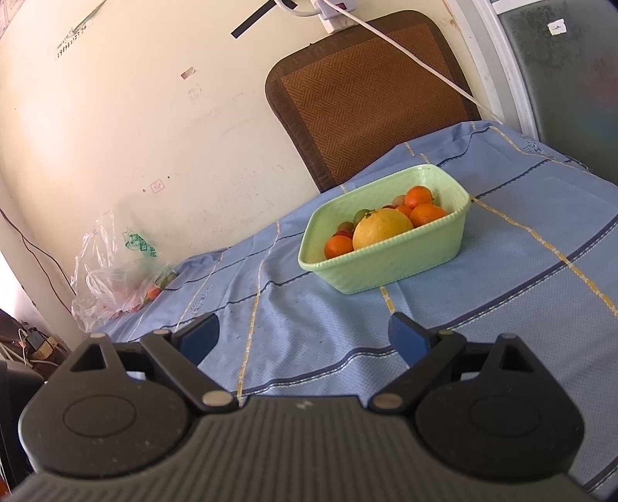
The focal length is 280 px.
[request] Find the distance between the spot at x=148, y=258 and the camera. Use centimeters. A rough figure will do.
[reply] 63cm.
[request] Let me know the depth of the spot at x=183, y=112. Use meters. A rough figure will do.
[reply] 0.52m.
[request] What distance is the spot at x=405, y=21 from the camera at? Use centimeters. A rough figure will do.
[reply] 40cm.
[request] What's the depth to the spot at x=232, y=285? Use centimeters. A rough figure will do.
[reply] 44cm.
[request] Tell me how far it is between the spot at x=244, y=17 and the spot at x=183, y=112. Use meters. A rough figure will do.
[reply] 0.24m.
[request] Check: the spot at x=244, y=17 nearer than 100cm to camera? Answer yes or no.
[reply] Yes.
